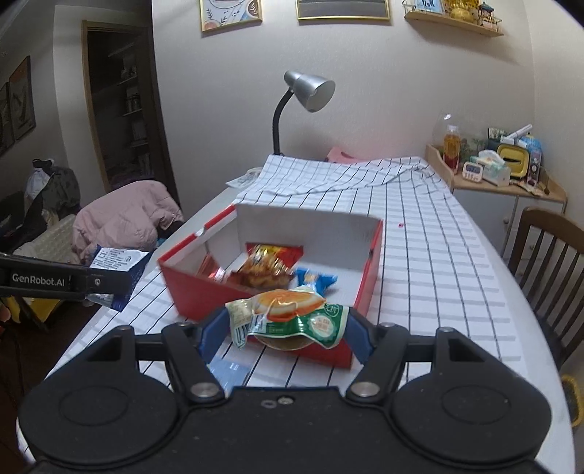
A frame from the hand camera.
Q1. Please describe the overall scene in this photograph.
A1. The photograph shows a room with a long table covered by a checked cloth, on which an open box holds several colourful items. A shiny, patterned package is visible in front of the box, and dark gripper parts occupy the bottom of the view. Pale walls with framed pictures, a desk lamp, a wooden chair and a cluttered side surface appear in the background.

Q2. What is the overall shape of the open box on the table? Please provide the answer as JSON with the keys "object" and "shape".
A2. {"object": "open box", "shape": "rectangular"}

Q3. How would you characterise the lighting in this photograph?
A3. The scene is evenly and adequately lit.

Q4. Quick check: how far is the surface at column 162, row 259 from the checked tablecloth at column 438, row 255 (metres)?
A4. about 0.501 m

Q5. Is the checked tablecloth at column 438, row 255 more remote from the camera than the surface at column 107, row 93?
A5. no

